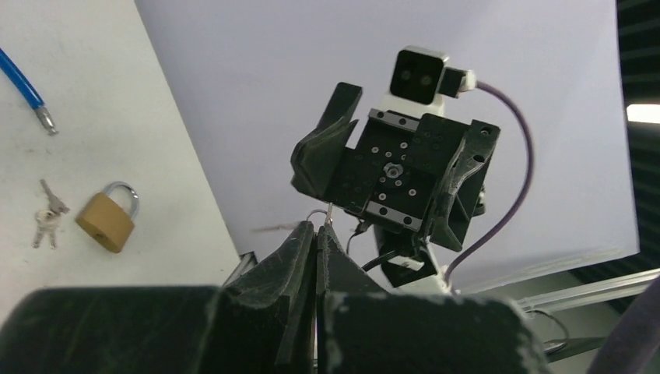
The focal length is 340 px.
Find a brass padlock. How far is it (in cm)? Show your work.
Pixel: (103, 220)
Edge pixels: (93, 197), (132, 229)
Size in pixels = √((132 − 93)² + (229 − 197)²) = 50 px
Physical size ≈ 6.5 cm
Depth = focal length × physical size ÷ size in pixels = 340 × 6.5 ÷ 50 = 44.2 cm
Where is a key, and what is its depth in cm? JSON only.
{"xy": [56, 206], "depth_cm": 38.4}
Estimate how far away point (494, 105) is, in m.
0.748
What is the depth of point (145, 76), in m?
0.625
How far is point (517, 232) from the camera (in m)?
0.840
